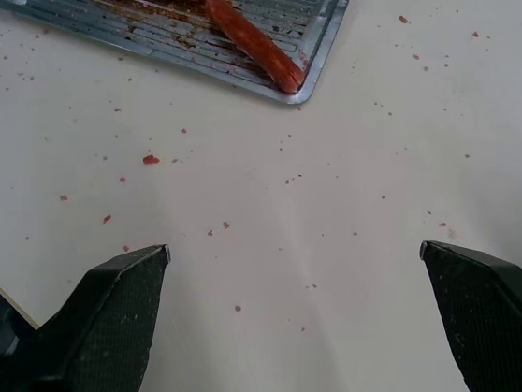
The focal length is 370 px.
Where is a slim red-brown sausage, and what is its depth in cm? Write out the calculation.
Position in the image: (243, 33)
Edge pixels: (245, 51), (263, 33)
Size in pixels = √((263 − 245)² + (51 − 33)²) = 25 px
True size ≈ 1.8 cm
Distance from the camera = focal length × true size / size in pixels = 370 × 1.8 / 25 = 26.6 cm
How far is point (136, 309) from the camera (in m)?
0.080
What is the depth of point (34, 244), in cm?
21.0
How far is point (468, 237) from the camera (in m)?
0.221
